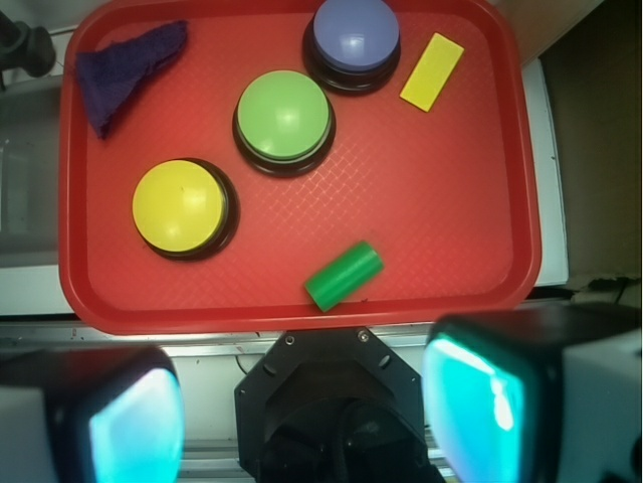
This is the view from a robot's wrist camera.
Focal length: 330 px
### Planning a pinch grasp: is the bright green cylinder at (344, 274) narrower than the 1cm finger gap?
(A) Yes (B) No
(B)

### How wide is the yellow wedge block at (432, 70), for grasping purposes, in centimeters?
2.9cm

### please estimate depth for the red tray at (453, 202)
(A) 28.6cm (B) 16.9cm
(A)

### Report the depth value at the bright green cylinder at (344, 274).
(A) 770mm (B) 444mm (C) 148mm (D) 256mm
(D)

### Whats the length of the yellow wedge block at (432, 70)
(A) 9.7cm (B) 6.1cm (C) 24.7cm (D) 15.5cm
(B)

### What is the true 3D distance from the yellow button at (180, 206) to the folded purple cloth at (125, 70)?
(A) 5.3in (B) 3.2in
(A)

